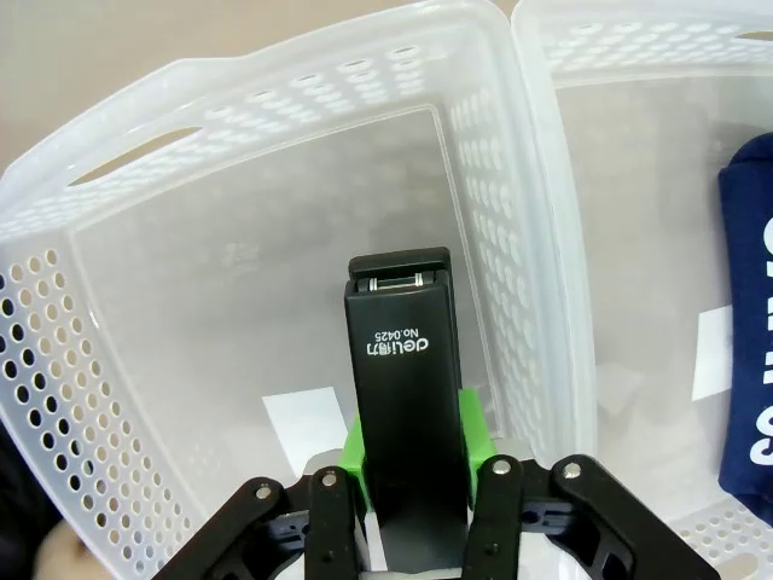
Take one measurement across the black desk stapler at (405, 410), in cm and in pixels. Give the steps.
True size ≈ 2.8 cm
Edge pixels: (358, 415), (459, 406)
Size in the image = √((459 - 358)² + (415 - 406)²) = 101 px
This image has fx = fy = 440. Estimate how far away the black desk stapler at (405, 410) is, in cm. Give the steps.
Depth = focal length × true size / size in the image = 440 × 2.8 / 101 = 12.2 cm
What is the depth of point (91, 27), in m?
0.142
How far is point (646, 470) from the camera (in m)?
0.199
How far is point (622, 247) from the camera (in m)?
0.162
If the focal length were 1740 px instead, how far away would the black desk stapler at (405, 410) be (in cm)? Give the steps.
Depth = focal length × true size / size in the image = 1740 × 2.8 / 101 = 48.2 cm
